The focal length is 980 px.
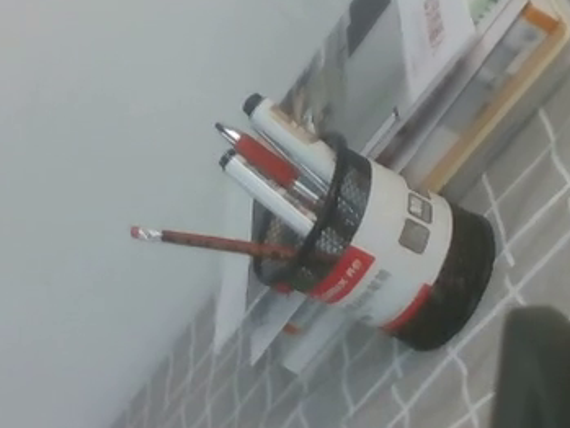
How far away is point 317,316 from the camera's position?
65.4cm

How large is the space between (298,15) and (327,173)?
0.310 meters

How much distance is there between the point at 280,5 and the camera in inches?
32.03

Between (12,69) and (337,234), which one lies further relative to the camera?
(12,69)

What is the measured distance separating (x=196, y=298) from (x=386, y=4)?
413 mm

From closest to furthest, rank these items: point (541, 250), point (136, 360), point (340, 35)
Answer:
point (541, 250), point (340, 35), point (136, 360)

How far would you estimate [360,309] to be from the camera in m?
0.537

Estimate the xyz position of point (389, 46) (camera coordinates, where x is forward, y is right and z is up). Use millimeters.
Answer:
(641, 67, 108)

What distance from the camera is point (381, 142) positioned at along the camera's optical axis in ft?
1.927

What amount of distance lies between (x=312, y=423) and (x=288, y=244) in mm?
137

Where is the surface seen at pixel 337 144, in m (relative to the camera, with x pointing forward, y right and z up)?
(0.540, 0.028, 0.038)

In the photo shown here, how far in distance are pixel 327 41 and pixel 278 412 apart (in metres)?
0.285

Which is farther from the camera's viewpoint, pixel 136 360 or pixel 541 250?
pixel 136 360

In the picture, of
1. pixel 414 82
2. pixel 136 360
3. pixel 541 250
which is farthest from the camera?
pixel 136 360

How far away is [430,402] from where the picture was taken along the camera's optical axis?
53.0 cm

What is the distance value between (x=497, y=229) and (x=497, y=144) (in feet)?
0.198

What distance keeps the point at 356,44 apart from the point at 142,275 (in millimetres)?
377

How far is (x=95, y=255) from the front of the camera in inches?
37.58

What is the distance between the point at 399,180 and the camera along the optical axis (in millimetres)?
543

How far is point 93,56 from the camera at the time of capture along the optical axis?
32.68 inches

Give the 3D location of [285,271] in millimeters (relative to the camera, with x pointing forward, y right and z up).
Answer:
(533, 0, -31)

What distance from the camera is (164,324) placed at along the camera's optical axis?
3.319 ft

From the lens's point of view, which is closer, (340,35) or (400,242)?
(400,242)
